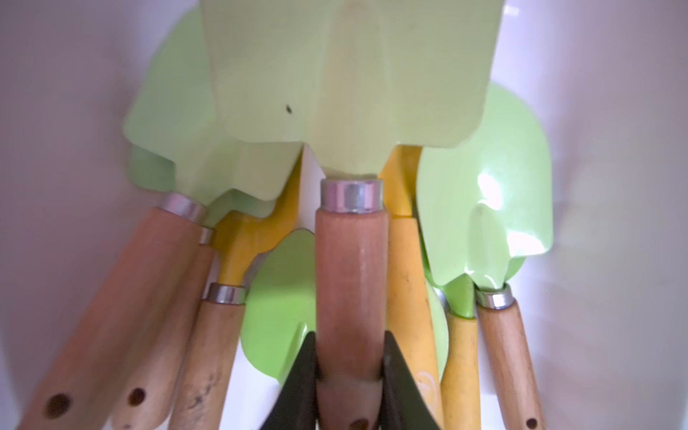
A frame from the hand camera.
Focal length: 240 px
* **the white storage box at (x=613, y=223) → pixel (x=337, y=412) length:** 136 mm
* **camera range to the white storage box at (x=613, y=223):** 106 mm
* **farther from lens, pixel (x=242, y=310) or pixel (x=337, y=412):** pixel (x=242, y=310)
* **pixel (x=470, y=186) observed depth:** 120 mm
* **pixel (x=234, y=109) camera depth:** 66 mm
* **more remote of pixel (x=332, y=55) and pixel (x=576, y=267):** pixel (x=576, y=267)
